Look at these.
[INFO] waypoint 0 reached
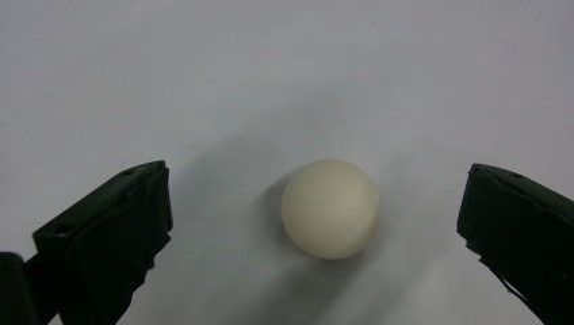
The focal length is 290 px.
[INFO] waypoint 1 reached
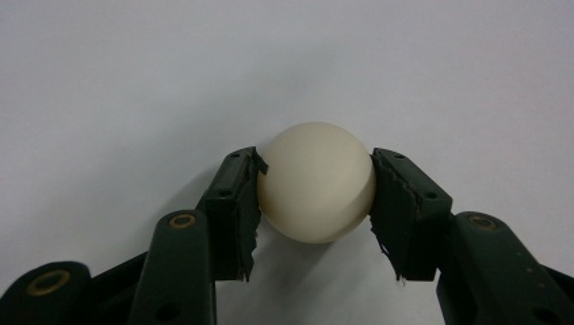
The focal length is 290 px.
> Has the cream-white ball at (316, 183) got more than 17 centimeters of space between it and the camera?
nope
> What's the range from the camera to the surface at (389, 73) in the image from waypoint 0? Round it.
The camera sees the surface at (389, 73) in the image from waypoint 0 at a depth of 18 centimeters.
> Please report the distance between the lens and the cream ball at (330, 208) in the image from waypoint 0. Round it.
The picture puts the cream ball at (330, 208) in the image from waypoint 0 at a depth of 11 centimeters.
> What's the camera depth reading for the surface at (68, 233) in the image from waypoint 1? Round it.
The distance from the camera to the surface at (68, 233) in the image from waypoint 1 comes out to 11 centimeters.
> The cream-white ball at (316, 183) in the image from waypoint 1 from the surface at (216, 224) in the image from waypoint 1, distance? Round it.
From the cream-white ball at (316, 183) in the image from waypoint 1 to the surface at (216, 224) in the image from waypoint 1 it is 3 centimeters.
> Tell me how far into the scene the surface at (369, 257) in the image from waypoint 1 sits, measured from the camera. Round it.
The surface at (369, 257) in the image from waypoint 1 is at a depth of 12 centimeters.
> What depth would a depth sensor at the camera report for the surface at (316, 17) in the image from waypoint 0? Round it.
In camera coordinates, the surface at (316, 17) in the image from waypoint 0 has a depth of 19 centimeters.
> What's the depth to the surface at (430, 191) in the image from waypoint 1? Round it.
Seen from the camera, the surface at (430, 191) in the image from waypoint 1 lies at a depth of 7 centimeters.
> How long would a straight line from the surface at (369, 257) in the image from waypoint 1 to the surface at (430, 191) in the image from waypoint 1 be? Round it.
The distance separating the surface at (369, 257) in the image from waypoint 1 and the surface at (430, 191) in the image from waypoint 1 is roughly 6 centimeters.
